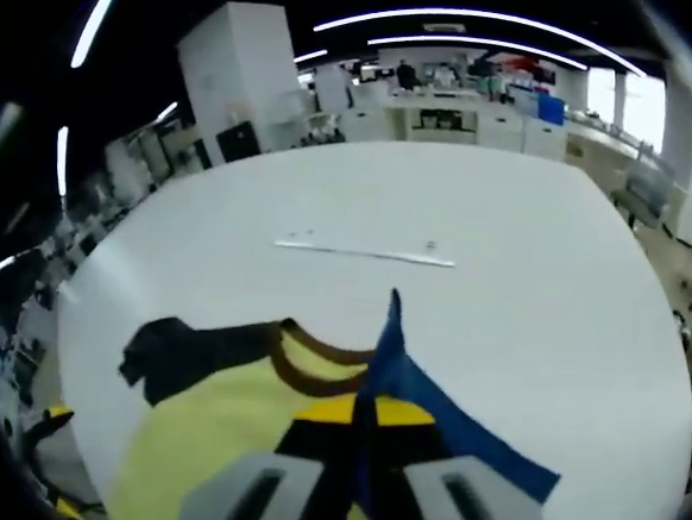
The z-distance from the camera to the spot at (228, 180) is 0.868 metres.
The z-distance from the camera to the spot at (404, 131) is 2.408 metres.
The z-distance from the camera to the spot at (315, 400) is 0.205 metres.
The z-distance from the camera to the spot at (162, 269) is 0.473 metres.
The z-distance from the camera to the spot at (334, 249) is 0.383 metres.
The z-distance from the camera to the spot at (158, 220) is 0.782 metres.
